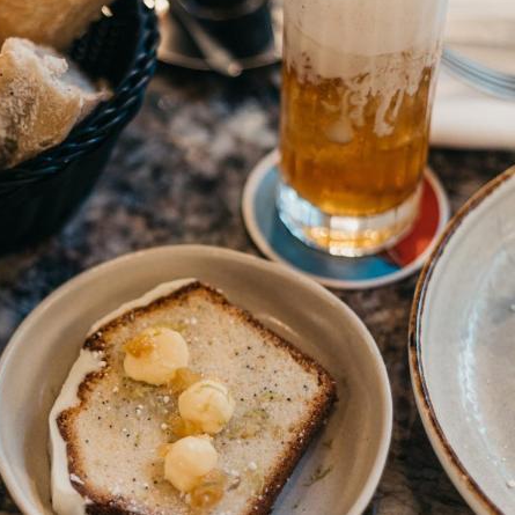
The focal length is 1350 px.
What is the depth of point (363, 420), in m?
0.639
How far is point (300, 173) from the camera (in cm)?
72.8
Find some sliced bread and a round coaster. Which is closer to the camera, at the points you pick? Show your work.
Sliced bread: at (31, 102), depth ≈ 67.1 cm
Round coaster: at (330, 264), depth ≈ 73.8 cm
Compare the depths: 67.1 < 73.8
Answer: sliced bread
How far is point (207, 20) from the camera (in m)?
0.880
